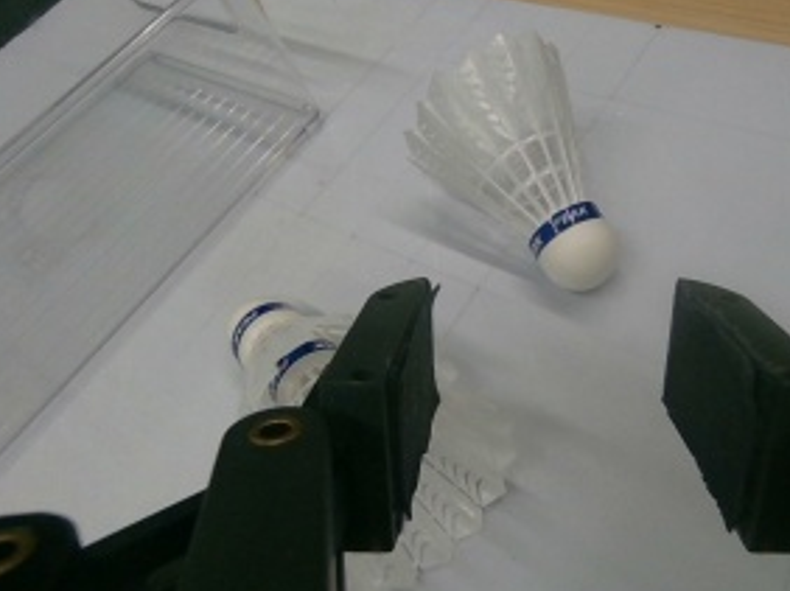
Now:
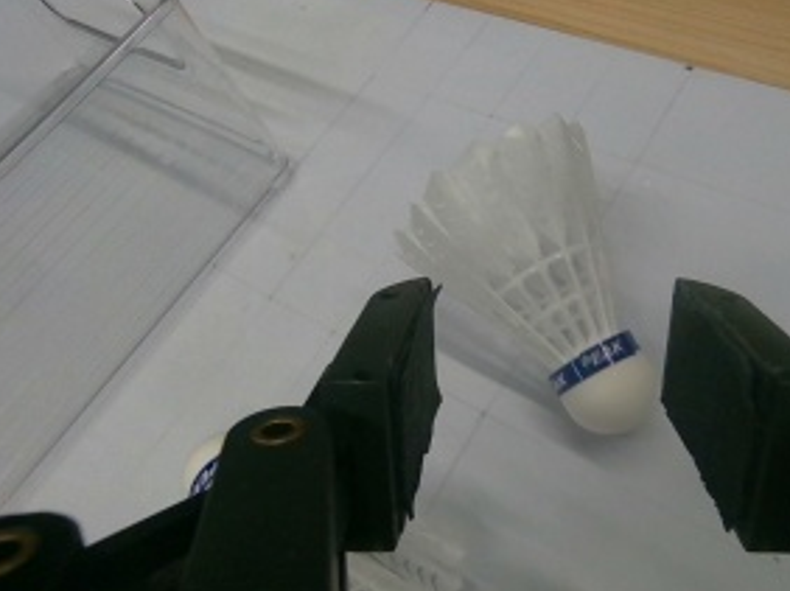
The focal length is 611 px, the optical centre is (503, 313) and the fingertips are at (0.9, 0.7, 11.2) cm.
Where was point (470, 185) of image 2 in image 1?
[464, 83]
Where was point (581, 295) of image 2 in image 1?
[553, 170]
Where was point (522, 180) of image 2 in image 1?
[504, 78]
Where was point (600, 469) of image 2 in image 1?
[577, 324]
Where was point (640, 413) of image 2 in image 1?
[604, 270]
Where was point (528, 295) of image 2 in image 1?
[509, 171]
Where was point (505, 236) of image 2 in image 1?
[491, 124]
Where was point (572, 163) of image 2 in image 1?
[547, 68]
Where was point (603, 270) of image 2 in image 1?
[573, 156]
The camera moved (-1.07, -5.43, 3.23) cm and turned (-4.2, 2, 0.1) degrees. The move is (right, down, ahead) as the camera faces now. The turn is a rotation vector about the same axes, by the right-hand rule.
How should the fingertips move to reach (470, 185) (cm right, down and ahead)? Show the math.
Match in image 1: (464, 83)
Lens distortion: small
With the camera's turn undone = (464, 83) rotated by (4.2, -2, -0.1) degrees = (441, 30)
Parallax in y = 30 - 185 = -155 px
Pixels from centre = 30 - 313 = -283 px
Depth = (focal length * move down - pixels from centre * move ahead) / parallax = (611 * (-5.43) - (-283) * 3.23) / (-155) = (-3317.73 - (-914.09)) / (-155) = -2403.64 / (-155) = 15.5 cm
Right of the camera = (x - centre x) * depth / focal length = (470 - 503) * 15.5 / 611 = -0.8 cm
Down from the camera = (y - centre y) * depth / focal length = (185 - 313) * 15.5 / 611 = -3.2 cm
Offset = (right, down, depth) - fingertips = (-0.8, -3.2, 15.5) - (0.9, 0.7, 11.2) = (-1.7, -3.9, 4.3) cm
Between the fingers? no
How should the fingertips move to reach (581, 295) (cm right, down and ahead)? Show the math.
Match in image 1: (553, 170)
Lens distortion: small
With the camera's turn undone = (553, 170) rotated by (4.2, -2, -0.1) degrees = (532, 122)
Parallax in y = 122 - 295 = -173 px
Pixels from centre = 122 - 313 = -191 px
Depth = (focal length * move down - pixels from centre * move ahead) / parallax = (611 * (-5.43) - (-191) * 3.23) / (-173) = (-3317.73 - (-616.93)) / (-173) = -2700.8 / (-173) = 15.6 cm
Right of the camera = (x - centre x) * depth / focal length = (581 - 503) * 15.6 / 611 = 2.0 cm
Down from the camera = (y - centre y) * depth / focal length = (295 - 313) * 15.6 / 611 = -0.5 cm
Offset = (right, down, depth) - fingertips = (2.0, -0.5, 15.6) - (0.9, 0.7, 11.2) = (1.1, -1.2, 4.4) cm
Between the fingers? no
